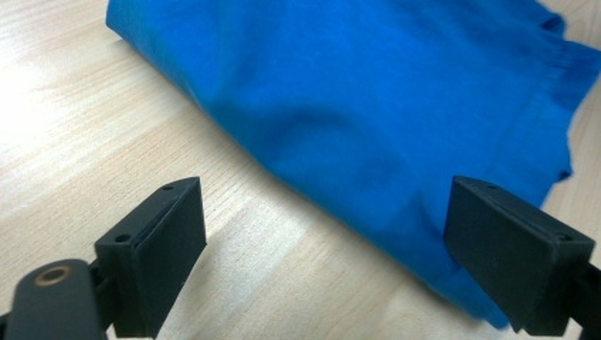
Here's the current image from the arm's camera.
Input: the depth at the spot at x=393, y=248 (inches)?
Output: I'd estimate 4.0 inches.
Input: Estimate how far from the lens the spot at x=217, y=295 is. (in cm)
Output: It's about 10.1 centimetres away.
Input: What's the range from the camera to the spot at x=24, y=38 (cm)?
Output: It's 15.6 centimetres away.
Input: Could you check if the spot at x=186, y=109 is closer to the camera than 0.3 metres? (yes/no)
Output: Yes
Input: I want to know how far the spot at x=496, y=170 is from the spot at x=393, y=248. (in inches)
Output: My estimate is 2.4 inches.
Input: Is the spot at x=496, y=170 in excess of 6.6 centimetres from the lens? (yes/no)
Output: Yes
